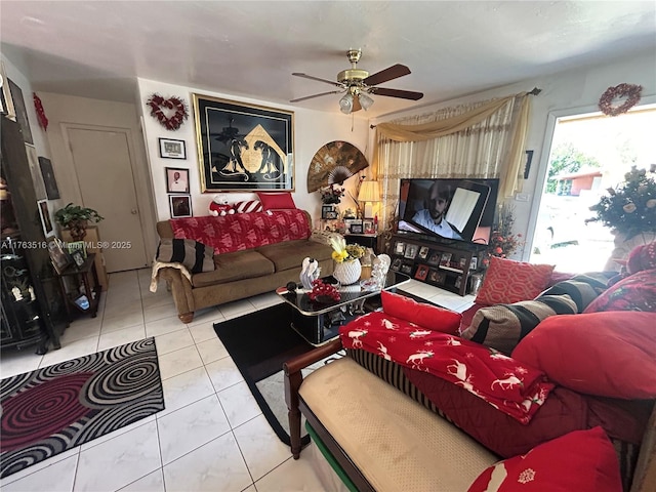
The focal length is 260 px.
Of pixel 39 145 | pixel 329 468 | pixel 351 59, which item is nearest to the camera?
pixel 329 468

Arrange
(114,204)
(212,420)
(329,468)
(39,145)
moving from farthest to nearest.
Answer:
(114,204) > (39,145) > (212,420) > (329,468)

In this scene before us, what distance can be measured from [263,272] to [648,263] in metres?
2.79

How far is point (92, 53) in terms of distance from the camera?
7.25 feet

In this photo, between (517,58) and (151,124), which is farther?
(151,124)

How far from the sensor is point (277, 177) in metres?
3.93

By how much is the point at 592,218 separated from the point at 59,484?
3804 millimetres

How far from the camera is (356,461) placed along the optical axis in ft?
2.88

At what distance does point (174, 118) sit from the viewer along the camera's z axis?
9.98 feet

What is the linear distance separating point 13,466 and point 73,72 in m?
3.21

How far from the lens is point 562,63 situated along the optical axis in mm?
2404

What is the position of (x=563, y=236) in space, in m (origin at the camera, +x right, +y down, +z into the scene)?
(2.61, -0.11, 2.92)

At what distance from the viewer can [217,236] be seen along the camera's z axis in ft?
10.6

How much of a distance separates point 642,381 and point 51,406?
275 cm

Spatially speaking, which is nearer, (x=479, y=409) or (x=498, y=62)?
(x=479, y=409)

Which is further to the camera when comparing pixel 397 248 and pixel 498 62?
pixel 397 248

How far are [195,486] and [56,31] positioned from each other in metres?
3.02

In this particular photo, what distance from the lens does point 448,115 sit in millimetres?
3506

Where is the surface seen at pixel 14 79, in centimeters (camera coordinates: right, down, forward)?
(-278, -148, 233)

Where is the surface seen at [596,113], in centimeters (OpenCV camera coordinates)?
(252, -125, 247)

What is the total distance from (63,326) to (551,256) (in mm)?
4999

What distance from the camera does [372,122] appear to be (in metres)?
4.62

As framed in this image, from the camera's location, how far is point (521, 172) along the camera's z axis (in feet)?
9.63
